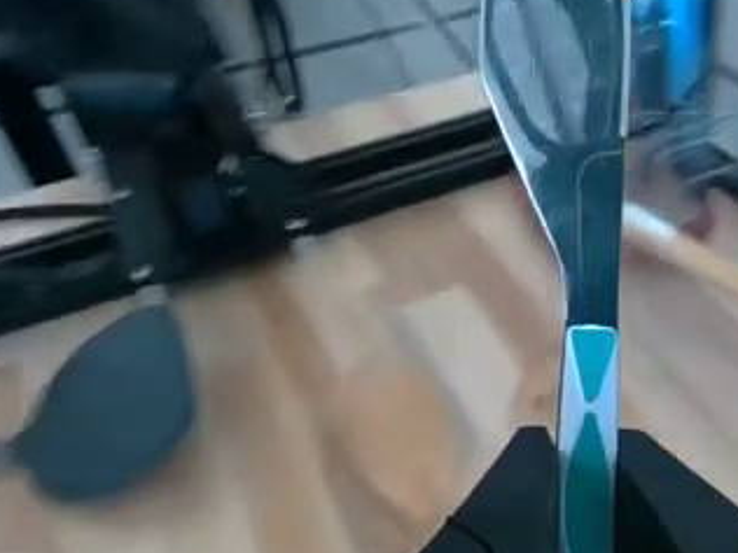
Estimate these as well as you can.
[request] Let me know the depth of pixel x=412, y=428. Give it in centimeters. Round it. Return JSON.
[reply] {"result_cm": 43}
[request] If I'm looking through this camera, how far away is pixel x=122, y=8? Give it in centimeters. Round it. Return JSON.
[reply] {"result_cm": 27}
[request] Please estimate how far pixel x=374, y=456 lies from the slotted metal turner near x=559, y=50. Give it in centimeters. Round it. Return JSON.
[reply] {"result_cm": 35}
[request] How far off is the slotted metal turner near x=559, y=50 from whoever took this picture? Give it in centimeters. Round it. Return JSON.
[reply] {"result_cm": 9}
